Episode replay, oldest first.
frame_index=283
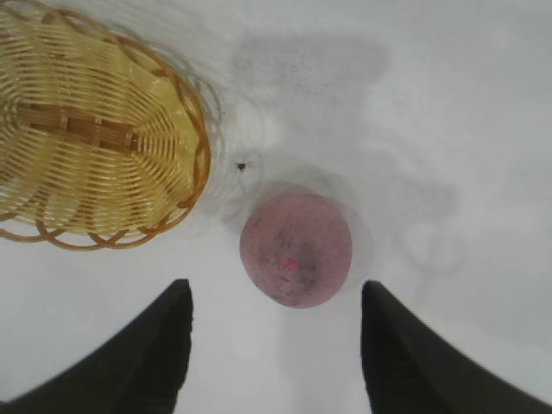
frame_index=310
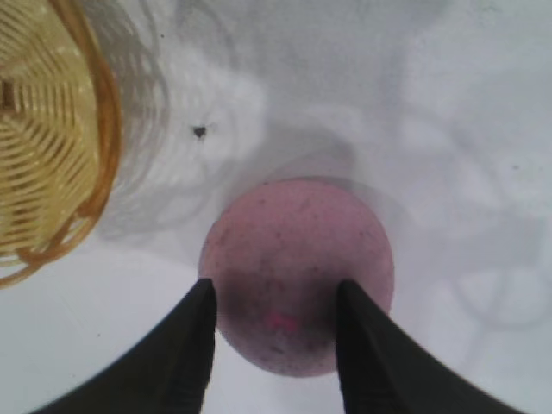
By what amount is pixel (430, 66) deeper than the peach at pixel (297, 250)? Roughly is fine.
Around 24 millimeters
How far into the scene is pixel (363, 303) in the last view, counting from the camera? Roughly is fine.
Around 106 millimeters
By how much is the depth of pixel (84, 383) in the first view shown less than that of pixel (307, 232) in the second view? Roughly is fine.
54 millimeters
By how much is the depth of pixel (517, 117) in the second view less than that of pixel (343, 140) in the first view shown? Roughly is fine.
115 millimeters
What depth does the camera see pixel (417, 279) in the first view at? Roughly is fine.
Around 279 millimeters
